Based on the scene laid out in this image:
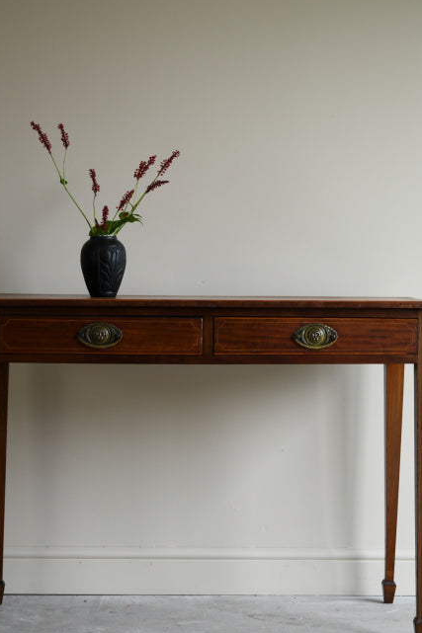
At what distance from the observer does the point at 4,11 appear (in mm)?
2557

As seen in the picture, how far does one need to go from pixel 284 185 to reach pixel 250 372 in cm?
63

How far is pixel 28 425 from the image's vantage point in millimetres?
2577

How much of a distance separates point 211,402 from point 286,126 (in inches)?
37.3

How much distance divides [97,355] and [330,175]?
1048mm

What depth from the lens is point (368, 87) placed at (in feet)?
8.60

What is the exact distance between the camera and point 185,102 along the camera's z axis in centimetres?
259

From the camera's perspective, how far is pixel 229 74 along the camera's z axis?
2595 millimetres

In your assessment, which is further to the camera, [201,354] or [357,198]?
[357,198]

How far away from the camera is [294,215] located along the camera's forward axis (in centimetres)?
261

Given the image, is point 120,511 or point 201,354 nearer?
point 201,354

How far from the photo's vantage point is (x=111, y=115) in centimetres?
258

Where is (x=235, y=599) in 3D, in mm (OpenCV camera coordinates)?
(79, 903, 2503)

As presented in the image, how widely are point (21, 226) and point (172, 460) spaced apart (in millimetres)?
920

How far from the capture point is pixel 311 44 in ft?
8.57

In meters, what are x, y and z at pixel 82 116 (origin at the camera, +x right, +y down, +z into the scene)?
(-0.42, -0.66, 2.57)

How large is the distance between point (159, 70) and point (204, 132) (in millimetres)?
250

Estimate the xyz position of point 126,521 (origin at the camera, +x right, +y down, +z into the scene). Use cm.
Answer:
(-28, 68, 258)

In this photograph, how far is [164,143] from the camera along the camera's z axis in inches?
102

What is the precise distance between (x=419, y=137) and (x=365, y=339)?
0.88m
